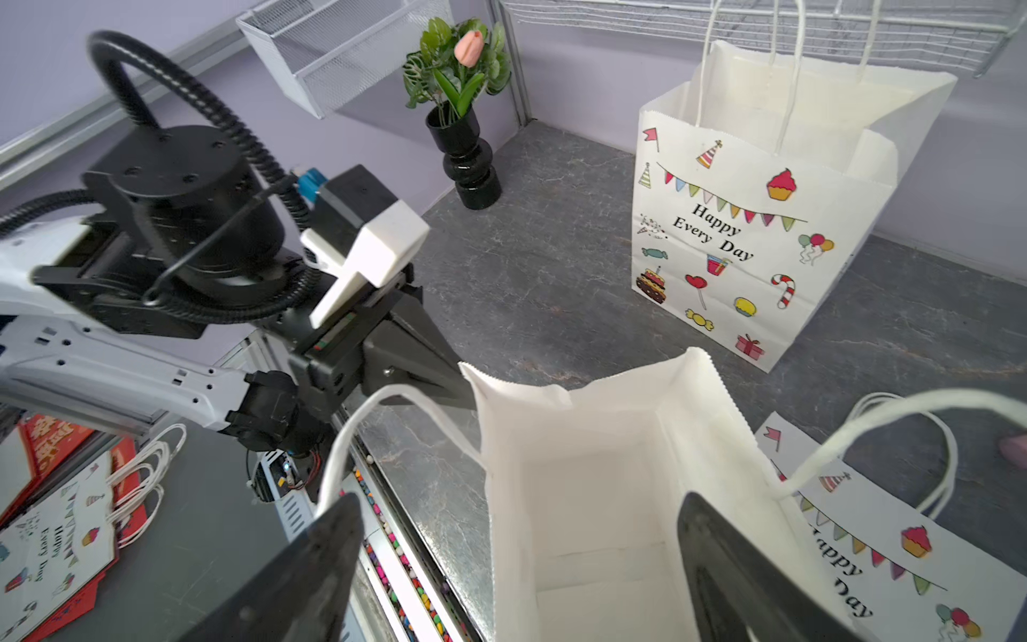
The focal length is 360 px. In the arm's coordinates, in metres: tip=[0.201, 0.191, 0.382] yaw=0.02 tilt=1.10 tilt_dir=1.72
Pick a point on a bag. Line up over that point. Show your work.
Bag: pixel (765, 190)
Where the gripper would land: (601, 572)
Error right in the picture ≈ 0.181 m
Error up in the picture ≈ 0.242 m
Picture right, in the arm's axes = (cos(yaw), sin(yaw)) = (cos(0.02), sin(0.02)) = (1.000, 0.020)
Picture up, in the arm's axes = (-sin(yaw), cos(yaw)) = (-0.020, 1.000)
Move = error right * picture right + error up * picture up = 0.181 * (1.000, 0.020) + 0.242 * (-0.020, 1.000) = (0.176, 0.246) m
New position = tip + move = (0.201, 0.191) + (0.176, 0.246) = (0.377, 0.437) m
Length of the move = sqrt(0.176^2 + 0.246^2) = 0.302 m
Lined up to begin with (within 0.02 m)? 0.302 >= 0.02, so no
